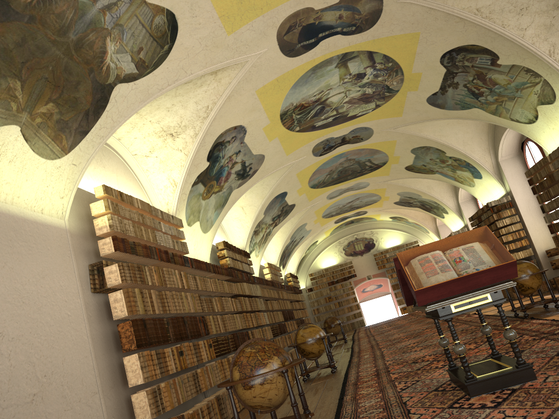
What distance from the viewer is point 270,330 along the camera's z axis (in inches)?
750

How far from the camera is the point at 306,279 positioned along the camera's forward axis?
37184mm

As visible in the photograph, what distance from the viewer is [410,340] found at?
14.8m

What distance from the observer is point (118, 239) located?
855 centimetres

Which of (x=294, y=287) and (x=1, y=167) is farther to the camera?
(x=294, y=287)

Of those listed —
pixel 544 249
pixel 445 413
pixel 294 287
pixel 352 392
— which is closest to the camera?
pixel 445 413

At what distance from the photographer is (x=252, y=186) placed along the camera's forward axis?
17184mm

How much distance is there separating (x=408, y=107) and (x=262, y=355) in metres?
11.9

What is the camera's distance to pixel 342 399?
8305mm

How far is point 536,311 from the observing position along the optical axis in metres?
12.7

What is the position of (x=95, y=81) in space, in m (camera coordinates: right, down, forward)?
(-2.99, -2.24, 7.88)

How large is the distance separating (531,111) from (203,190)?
961cm

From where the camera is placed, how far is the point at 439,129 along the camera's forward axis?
1828 centimetres

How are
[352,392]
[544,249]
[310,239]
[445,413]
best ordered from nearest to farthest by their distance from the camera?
[445,413], [352,392], [544,249], [310,239]

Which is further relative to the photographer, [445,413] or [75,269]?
[75,269]

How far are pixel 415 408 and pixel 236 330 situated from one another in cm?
978

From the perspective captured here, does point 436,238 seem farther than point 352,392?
Yes

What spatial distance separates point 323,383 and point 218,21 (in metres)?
8.16

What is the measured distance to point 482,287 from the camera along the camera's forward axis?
5.92 meters

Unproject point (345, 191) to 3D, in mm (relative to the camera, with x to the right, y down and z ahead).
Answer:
(3565, -1486, 26233)

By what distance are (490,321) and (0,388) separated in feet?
39.5

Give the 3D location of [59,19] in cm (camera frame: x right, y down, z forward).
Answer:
(-301, -274, 664)

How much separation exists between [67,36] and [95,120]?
5.51ft
